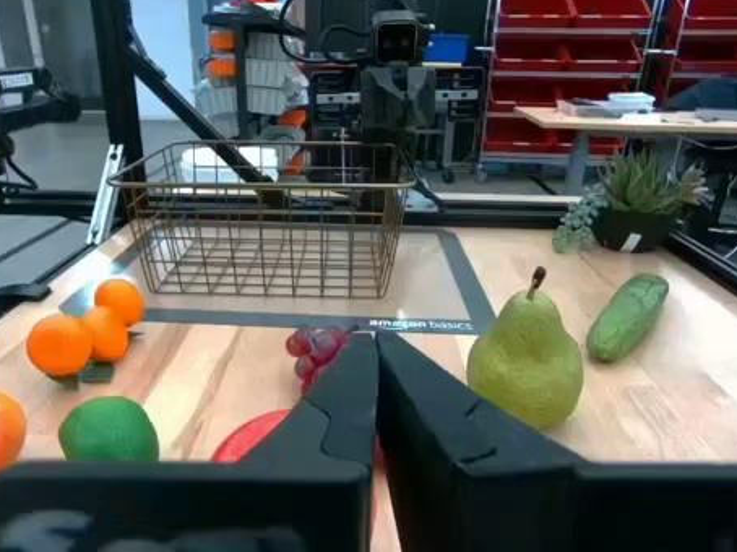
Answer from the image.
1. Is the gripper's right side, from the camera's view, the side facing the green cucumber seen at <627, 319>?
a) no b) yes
b) yes
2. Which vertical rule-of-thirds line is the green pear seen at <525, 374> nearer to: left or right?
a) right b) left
a) right
